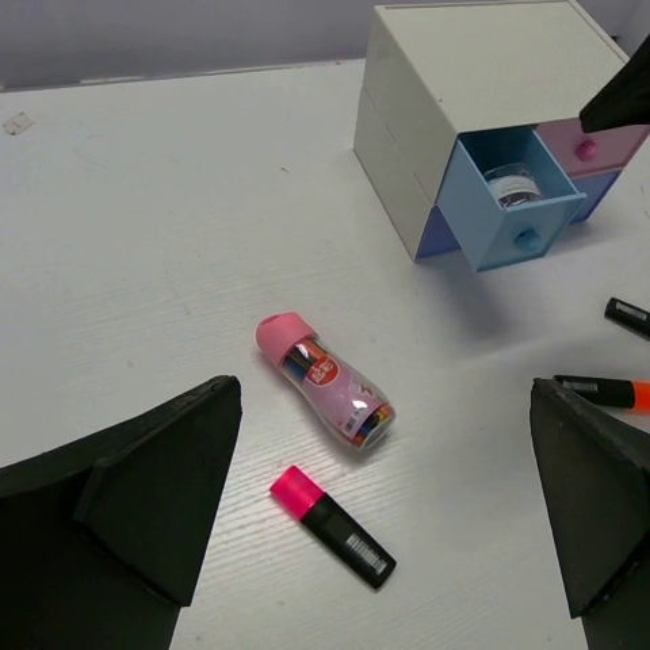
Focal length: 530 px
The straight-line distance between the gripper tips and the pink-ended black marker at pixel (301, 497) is 0.264 metres.
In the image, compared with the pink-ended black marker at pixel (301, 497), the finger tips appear higher.
